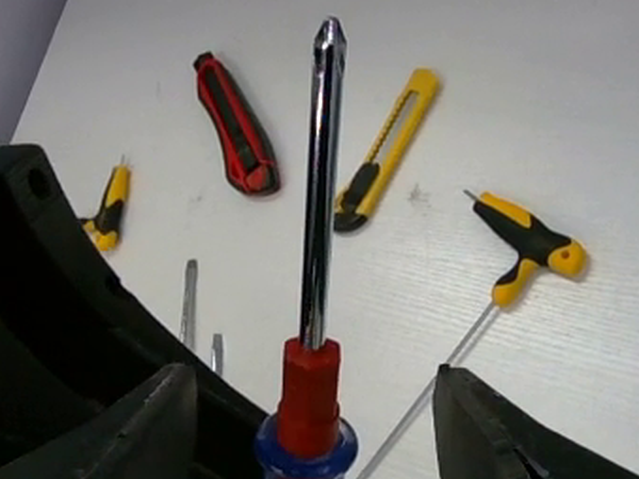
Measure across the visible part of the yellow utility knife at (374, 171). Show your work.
Actual span ≈ 12.5 cm
Edge pixels: (339, 230), (434, 74)
Apparent span = √((434 - 339)² + (230 - 74)²) = 183 px
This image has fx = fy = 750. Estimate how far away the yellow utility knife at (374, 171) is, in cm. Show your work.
Depth = focal length × actual span / apparent span = 750 × 12.5 / 183 = 51.2 cm
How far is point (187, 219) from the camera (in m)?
0.60
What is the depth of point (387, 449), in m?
0.45
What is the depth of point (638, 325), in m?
0.40
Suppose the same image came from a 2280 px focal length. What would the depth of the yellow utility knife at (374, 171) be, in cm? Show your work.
Depth = focal length × actual span / apparent span = 2280 × 12.5 / 183 = 155.7 cm
